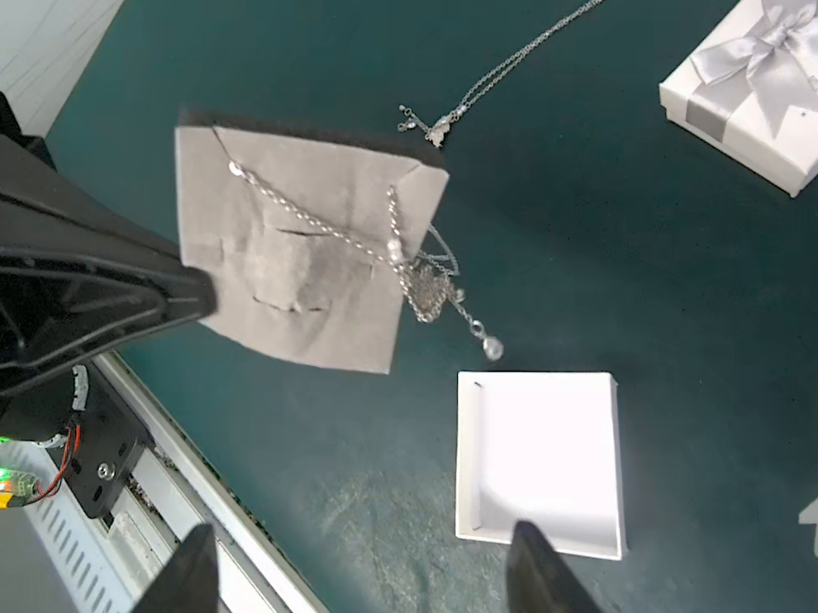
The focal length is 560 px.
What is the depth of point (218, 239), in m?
0.137
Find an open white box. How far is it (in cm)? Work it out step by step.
Location: (542, 452)
Edge pixels: (456, 465), (620, 466)
Size in the image = √((620 - 456)² + (466 - 465)²) = 164 px
Actual size ≈ 7.5 cm
Distance from the camera = focal length · actual size / size in the image = 560 · 7.5 / 164 = 25.6 cm
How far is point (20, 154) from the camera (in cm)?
15.1
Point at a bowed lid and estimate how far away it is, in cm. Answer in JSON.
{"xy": [795, 73], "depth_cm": 24.8}
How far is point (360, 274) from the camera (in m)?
0.143
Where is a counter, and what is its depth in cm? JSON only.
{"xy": [744, 289], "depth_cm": 26.1}
